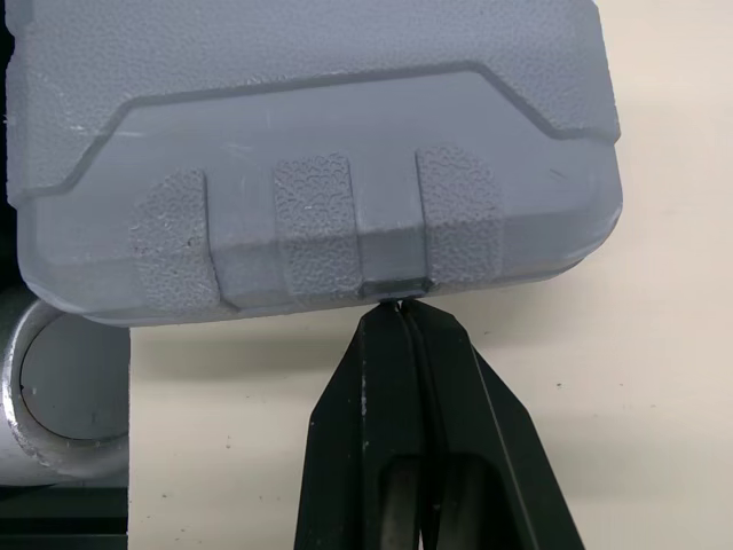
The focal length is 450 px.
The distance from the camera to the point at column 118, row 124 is 8.1 centimeters.
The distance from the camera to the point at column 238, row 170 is 7.9 centimeters.
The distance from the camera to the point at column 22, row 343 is 18.2 centimeters.
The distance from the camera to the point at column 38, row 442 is 18.9 centimeters.
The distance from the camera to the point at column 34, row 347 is 18.5 centimeters.
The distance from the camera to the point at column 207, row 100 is 8.0 centimeters.
